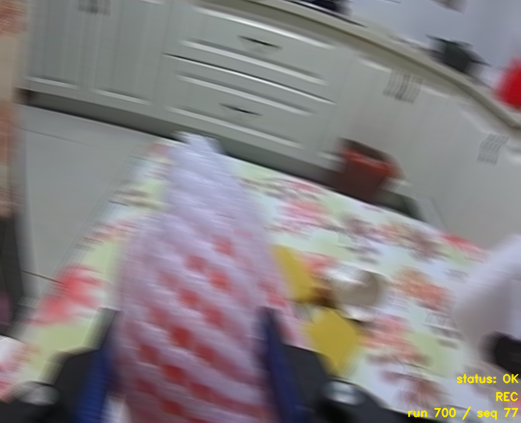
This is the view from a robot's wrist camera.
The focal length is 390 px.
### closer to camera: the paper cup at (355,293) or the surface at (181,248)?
the surface at (181,248)

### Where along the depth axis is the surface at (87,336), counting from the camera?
~28cm

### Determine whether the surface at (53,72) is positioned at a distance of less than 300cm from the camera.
yes

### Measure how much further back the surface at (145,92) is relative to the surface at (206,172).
~157cm

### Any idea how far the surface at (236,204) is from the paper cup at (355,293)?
~28cm

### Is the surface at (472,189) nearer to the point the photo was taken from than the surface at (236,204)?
no

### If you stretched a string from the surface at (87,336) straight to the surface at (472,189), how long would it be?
~152cm

